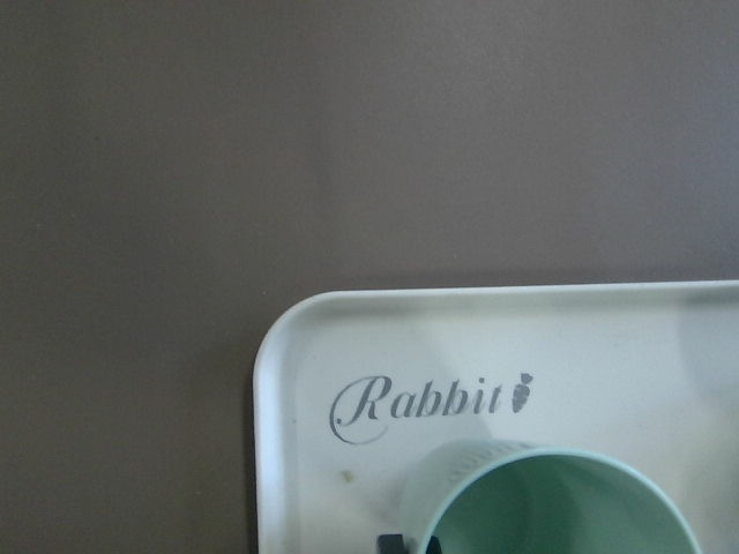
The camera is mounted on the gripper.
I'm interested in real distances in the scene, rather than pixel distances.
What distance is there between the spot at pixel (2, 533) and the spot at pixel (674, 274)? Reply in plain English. The 3D distance between the spot at pixel (2, 533) and the spot at pixel (674, 274) comes to 30.4 centimetres.
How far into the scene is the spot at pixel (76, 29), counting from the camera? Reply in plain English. The depth of the spot at pixel (76, 29) is 22.2 centimetres.
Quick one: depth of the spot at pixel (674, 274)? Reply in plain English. The distance between the lens and the spot at pixel (674, 274) is 24.5 centimetres.
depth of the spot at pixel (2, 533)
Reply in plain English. Relative to the camera, the spot at pixel (2, 533) sits at a depth of 21.1 centimetres.
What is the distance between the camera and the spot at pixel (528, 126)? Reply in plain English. The z-distance from the camera to the spot at pixel (528, 126) is 24.1 centimetres.
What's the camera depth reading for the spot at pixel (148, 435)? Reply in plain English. The distance from the camera to the spot at pixel (148, 435) comes out to 21.8 centimetres.
